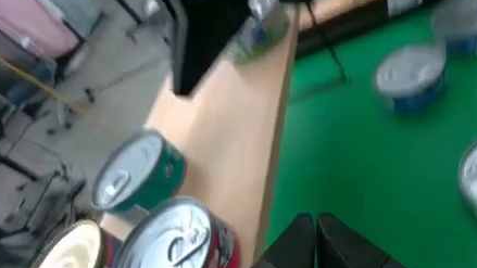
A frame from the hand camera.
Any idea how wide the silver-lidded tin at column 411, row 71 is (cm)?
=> 8.0 centimetres
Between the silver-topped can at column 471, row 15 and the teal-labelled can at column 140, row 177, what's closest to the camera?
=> The teal-labelled can
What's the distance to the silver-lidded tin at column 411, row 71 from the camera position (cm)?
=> 41.2 centimetres
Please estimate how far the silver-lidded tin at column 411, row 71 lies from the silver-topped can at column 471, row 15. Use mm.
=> 99 millimetres
